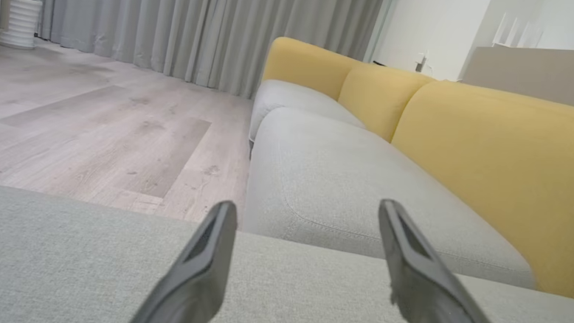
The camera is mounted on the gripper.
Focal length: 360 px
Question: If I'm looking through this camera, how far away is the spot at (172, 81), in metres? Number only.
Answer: 3.280

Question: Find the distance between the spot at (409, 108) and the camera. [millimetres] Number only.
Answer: 1607

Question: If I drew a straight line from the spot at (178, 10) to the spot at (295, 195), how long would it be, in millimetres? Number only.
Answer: 3219

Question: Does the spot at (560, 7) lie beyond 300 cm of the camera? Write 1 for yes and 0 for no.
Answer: 0

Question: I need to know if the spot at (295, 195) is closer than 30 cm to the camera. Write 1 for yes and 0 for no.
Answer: 0

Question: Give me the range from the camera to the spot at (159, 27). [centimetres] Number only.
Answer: 340.2

